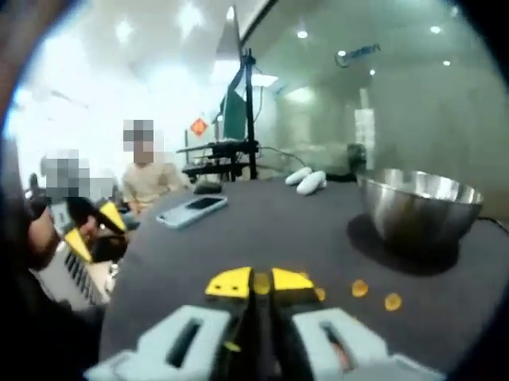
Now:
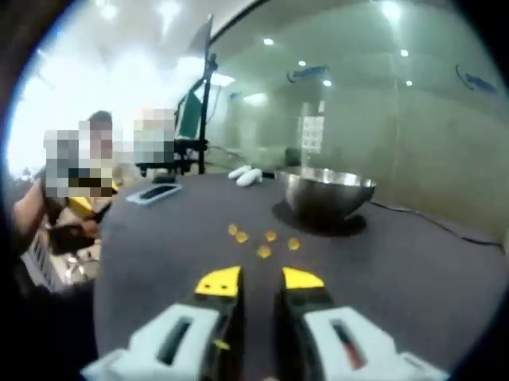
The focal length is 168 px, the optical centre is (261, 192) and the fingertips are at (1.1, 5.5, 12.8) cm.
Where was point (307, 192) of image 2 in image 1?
[405, 211]
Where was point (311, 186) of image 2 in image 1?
[411, 203]
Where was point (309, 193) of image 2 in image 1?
[408, 212]
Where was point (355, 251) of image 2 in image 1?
[462, 290]
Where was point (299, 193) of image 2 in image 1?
[393, 212]
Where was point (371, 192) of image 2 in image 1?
[479, 209]
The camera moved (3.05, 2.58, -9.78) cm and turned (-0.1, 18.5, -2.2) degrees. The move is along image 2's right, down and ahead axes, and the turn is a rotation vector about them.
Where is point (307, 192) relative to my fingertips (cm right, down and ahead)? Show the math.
Same point in image 1: (405, 211)
Lens distortion: too large to triangulate
Estimated depth ~ 24.0 cm
Right of the camera = (x - centre x) * depth / focal length = (307 - 261) * 24.0 / 168 = 6.6 cm
Down from the camera = (y - centre y) * depth / focal length = (192 - 192) * 24.0 / 168 = 0.0 cm
Offset = (right, down, depth) - fingertips = (6.6, 0.0, 24.0) - (1.1, 5.5, 12.8) = (5.5, -5.5, 11.2) cm
If I closed now, would that point be between the fingertips? no
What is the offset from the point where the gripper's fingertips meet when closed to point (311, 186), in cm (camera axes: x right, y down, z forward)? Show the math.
Same point in image 1: (411, 203)
Lens distortion: too large to triangulate
Estimated depth ~ 22.9 cm
Right of the camera ~ 7.0 cm
Down from the camera ~ -0.8 cm
Offset = (right, down, depth) - fingertips = (7.0, -0.8, 22.9) - (1.1, 5.5, 12.8) = (5.9, -6.3, 10.1) cm
If I closed now, would that point be between the fingertips? no
